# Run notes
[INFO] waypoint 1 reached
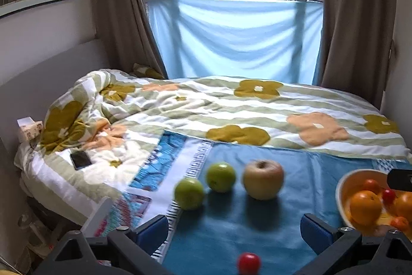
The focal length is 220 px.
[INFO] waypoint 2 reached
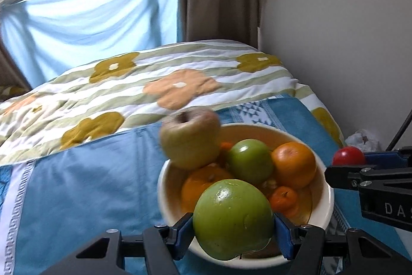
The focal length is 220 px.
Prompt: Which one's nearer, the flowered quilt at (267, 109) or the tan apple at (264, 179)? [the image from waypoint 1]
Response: the tan apple

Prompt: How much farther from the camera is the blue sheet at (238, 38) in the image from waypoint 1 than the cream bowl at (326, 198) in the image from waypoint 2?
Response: 1.232 m

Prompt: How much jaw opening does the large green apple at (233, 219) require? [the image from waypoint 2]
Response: 0.048 m

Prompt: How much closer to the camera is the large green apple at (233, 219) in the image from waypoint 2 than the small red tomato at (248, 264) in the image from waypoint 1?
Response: 0.154 m

